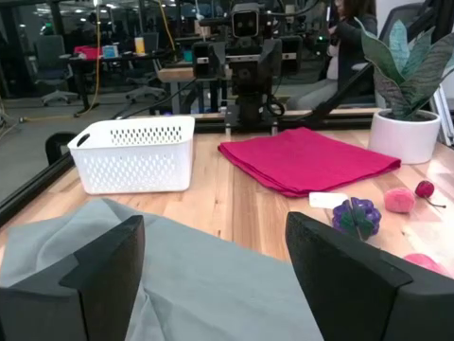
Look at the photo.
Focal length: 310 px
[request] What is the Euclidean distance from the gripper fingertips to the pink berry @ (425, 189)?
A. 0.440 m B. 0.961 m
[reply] A
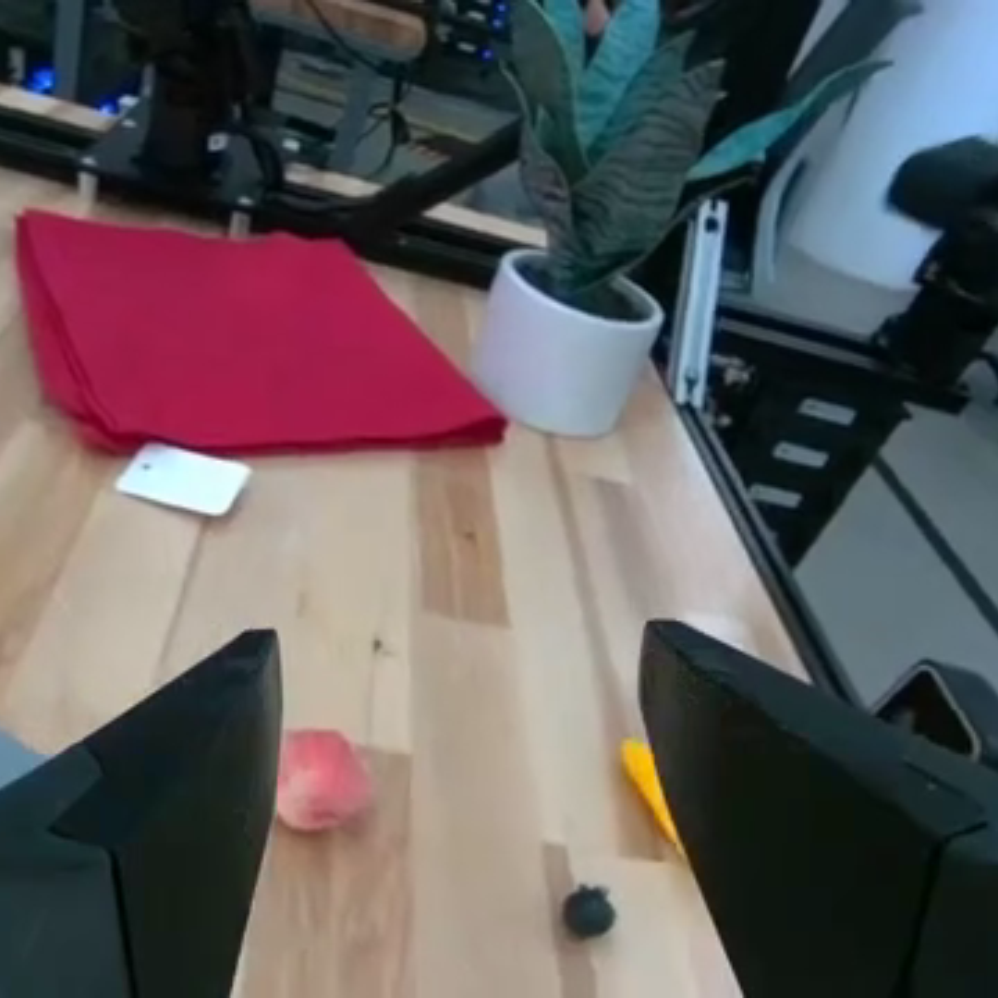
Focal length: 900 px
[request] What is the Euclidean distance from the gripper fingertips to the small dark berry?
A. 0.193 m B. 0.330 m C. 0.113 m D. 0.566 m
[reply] A
